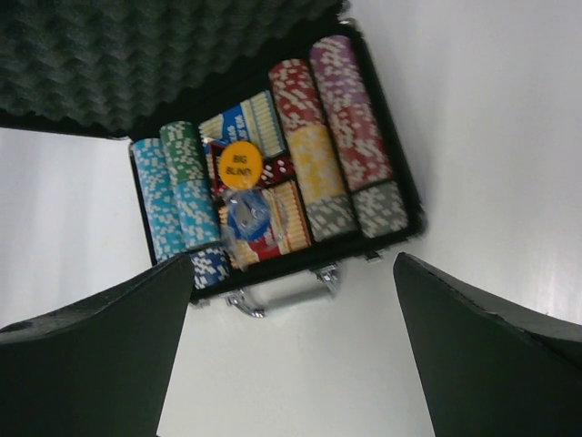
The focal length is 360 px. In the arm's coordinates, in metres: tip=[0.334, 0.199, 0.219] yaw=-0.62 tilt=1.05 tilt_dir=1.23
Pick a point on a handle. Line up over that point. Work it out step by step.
Handle: at (296, 302)
Spot straight below the gripper: (382, 257)
Error right in the picture: about -0.091 m
Error up in the picture: about -0.044 m
Picture right, in the arm's axes = (cos(yaw), sin(yaw)) = (cos(-0.62), sin(-0.62)) = (0.814, -0.581)
Picture up, in the arm's axes = (-sin(yaw), cos(yaw)) = (0.581, 0.814)
Move = error right * picture right + error up * picture up = -0.091 * (0.814, -0.581) + (-0.044) * (0.581, 0.814) = (-0.100, 0.017) m
Target = tip + move = (0.334, 0.199) + (-0.100, 0.017) = (0.234, 0.216) m
Length of the move = sqrt((-0.100)^2 + 0.017^2) = 0.101 m
Already lined up (within 0.02 m)? 0.101 >= 0.02, so no
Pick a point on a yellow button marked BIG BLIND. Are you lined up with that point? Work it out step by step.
Yellow button marked BIG BLIND: at (241, 164)
Spot straight below the gripper: (382, 257)
Error right in the picture: about -0.131 m
Error up in the picture: about 0.092 m
Picture right, in the arm's axes = (cos(yaw), sin(yaw)) = (cos(-0.62), sin(-0.62)) = (0.814, -0.581)
Picture up, in the arm's axes = (-sin(yaw), cos(yaw)) = (0.581, 0.814)
Move = error right * picture right + error up * picture up = -0.131 * (0.814, -0.581) + 0.092 * (0.581, 0.814) = (-0.053, 0.151) m
Target = tip + move = (0.334, 0.199) + (-0.053, 0.151) = (0.281, 0.350) m
Length of the move = sqrt((-0.053)^2 + 0.151^2) = 0.160 m
Lined up (within 0.02 m)? 0.160 >= 0.02, so no
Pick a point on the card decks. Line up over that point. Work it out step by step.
Card decks: at (250, 123)
Spot straight below the gripper: (382, 257)
Error right in the picture: about -0.127 m
Error up in the picture: about 0.137 m
Picture right, in the arm's axes = (cos(yaw), sin(yaw)) = (cos(-0.62), sin(-0.62)) = (0.814, -0.581)
Picture up, in the arm's axes = (-sin(yaw), cos(yaw)) = (0.581, 0.814)
Move = error right * picture right + error up * picture up = -0.127 * (0.814, -0.581) + 0.137 * (0.581, 0.814) = (-0.024, 0.185) m
Target = tip + move = (0.334, 0.199) + (-0.024, 0.185) = (0.310, 0.384) m
Length of the move = sqrt((-0.024)^2 + 0.185^2) = 0.187 m
Already lined up (within 0.02 m)? 0.187 >= 0.02, so no
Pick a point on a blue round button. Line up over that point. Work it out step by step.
Blue round button: at (247, 217)
Spot straight below the gripper: (382, 257)
Error right in the picture: about -0.124 m
Error up in the picture: about 0.040 m
Picture right, in the arm's axes = (cos(yaw), sin(yaw)) = (cos(-0.62), sin(-0.62)) = (0.814, -0.581)
Picture up, in the arm's axes = (-sin(yaw), cos(yaw)) = (0.581, 0.814)
Move = error right * picture right + error up * picture up = -0.124 * (0.814, -0.581) + 0.040 * (0.581, 0.814) = (-0.078, 0.105) m
Target = tip + move = (0.334, 0.199) + (-0.078, 0.105) = (0.256, 0.304) m
Length of the move = sqrt((-0.078)^2 + 0.105^2) = 0.131 m
Already lined up (within 0.02 m)? 0.131 >= 0.02, so no
